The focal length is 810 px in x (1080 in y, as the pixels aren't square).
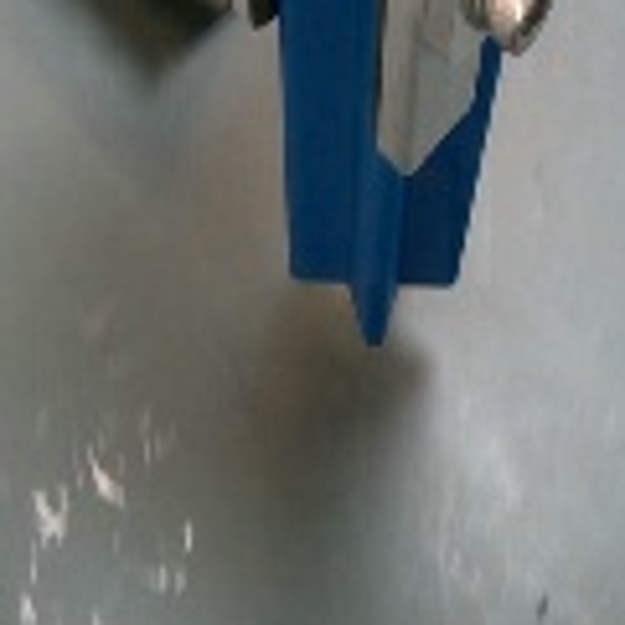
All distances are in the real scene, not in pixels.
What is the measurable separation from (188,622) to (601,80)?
0.604 feet

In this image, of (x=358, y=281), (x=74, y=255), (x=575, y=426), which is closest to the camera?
(x=358, y=281)

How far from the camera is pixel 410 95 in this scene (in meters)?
0.127

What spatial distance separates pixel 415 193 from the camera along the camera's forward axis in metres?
0.177

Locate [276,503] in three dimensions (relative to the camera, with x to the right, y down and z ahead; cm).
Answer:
(-0.9, 3.7, 21.4)

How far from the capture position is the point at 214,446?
8.65 inches

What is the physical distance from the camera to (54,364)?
0.230 metres

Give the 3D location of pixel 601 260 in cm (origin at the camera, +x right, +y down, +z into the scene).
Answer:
(8.6, -1.2, 24.0)

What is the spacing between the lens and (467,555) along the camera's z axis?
208 mm

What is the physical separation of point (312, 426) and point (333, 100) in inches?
3.23

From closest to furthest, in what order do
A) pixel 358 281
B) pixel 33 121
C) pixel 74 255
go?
1. pixel 358 281
2. pixel 74 255
3. pixel 33 121

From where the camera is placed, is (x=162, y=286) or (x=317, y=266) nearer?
(x=317, y=266)

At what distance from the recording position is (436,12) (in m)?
0.115

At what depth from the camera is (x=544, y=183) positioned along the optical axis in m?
0.252

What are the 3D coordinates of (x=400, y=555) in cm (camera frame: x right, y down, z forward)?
(2.2, 4.5, 20.8)

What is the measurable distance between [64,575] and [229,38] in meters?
0.144

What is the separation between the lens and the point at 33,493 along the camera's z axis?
21.6 centimetres

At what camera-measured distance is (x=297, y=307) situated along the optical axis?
0.774 feet

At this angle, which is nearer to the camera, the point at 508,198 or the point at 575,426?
the point at 575,426

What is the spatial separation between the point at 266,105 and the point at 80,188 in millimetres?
63

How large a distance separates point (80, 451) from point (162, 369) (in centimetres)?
2.7

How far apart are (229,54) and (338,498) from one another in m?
0.125

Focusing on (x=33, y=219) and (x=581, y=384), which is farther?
(x=33, y=219)
